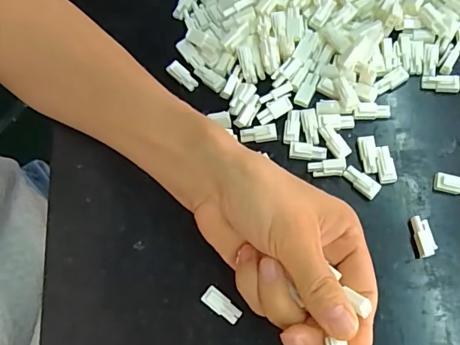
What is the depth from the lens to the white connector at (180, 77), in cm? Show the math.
Edge pixels: (169, 64), (196, 88)
True size across the line of sight ≈ 2.7 cm
Size in pixels = √((196 - 169)² + (88 - 64)²) = 36 px
Focal length ≈ 440 px
Distance from the camera = focal length × true size / size in pixels = 440 × 2.7 / 36 = 33.0 cm
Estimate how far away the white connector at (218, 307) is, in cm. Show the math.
Edge pixels: (204, 291), (239, 320)
True size across the line of sight ≈ 2.7 cm
Size in pixels = √((239 - 204)² + (320 - 291)²) = 45 px
Distance from the camera = focal length × true size / size in pixels = 440 × 2.7 / 45 = 26.4 cm
